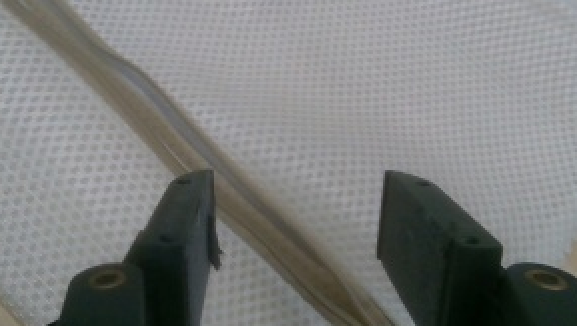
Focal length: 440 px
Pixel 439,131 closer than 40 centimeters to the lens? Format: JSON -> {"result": true}
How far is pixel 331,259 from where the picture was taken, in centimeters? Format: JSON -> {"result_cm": 16.2}
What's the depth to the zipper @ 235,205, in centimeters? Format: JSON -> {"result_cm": 16.4}
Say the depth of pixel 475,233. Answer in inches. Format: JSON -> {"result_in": 3.0}
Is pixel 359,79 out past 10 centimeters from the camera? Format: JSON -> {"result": true}
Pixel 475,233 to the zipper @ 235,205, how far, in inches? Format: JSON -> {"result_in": 4.0}
